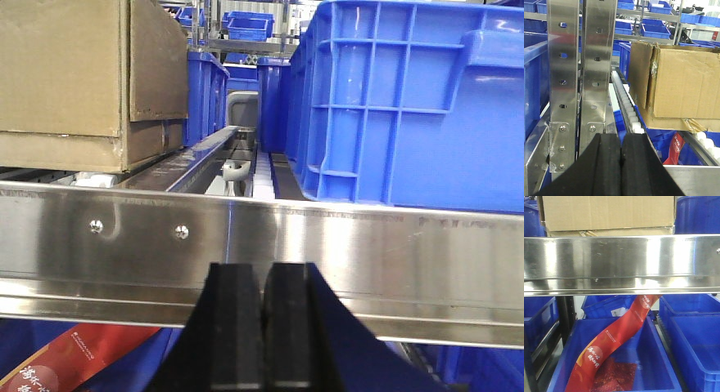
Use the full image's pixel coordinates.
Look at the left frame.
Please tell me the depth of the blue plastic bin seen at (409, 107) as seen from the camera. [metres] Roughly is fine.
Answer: 0.31 metres
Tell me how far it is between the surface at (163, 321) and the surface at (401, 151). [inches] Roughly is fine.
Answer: 9 inches
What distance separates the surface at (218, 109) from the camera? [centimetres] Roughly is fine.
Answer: 87 centimetres
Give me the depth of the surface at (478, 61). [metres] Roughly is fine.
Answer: 0.29 metres
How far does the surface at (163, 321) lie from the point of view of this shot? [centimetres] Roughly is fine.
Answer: 28 centimetres
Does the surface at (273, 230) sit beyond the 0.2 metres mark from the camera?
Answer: yes
